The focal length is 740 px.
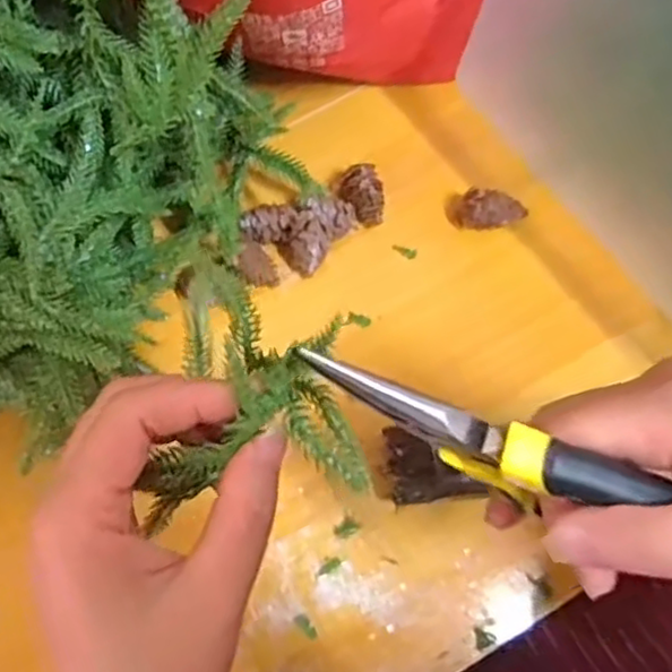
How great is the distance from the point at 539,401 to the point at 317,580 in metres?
0.153

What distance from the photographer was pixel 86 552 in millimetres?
192

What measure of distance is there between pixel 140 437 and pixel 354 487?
0.205 meters

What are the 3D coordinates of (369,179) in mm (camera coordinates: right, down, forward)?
(15, -89, 421)

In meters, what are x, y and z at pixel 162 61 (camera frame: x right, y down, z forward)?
(-0.075, -0.116, 0.300)

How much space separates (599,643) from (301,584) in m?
0.173

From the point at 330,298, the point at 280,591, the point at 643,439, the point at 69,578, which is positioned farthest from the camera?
the point at 330,298

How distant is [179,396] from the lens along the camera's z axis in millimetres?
210

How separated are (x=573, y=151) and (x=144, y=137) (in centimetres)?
30.5

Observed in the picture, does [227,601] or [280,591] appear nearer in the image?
[227,601]

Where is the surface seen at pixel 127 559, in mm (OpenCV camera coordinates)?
(-58, 61, 199)

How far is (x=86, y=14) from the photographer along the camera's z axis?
0.294 metres

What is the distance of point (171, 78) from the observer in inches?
11.94

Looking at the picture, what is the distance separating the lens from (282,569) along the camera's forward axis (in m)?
0.376

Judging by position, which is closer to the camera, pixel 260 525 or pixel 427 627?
pixel 260 525

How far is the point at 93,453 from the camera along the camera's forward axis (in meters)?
0.194

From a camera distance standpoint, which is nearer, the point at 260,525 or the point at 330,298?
the point at 260,525

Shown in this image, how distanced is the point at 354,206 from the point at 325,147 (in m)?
0.064

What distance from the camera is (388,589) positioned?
38.1 centimetres

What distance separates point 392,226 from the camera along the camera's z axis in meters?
0.440

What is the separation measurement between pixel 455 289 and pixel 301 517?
0.153m

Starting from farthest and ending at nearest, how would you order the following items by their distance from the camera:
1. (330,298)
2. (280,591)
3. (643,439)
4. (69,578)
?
1. (330,298)
2. (280,591)
3. (643,439)
4. (69,578)

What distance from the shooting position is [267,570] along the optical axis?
376 millimetres
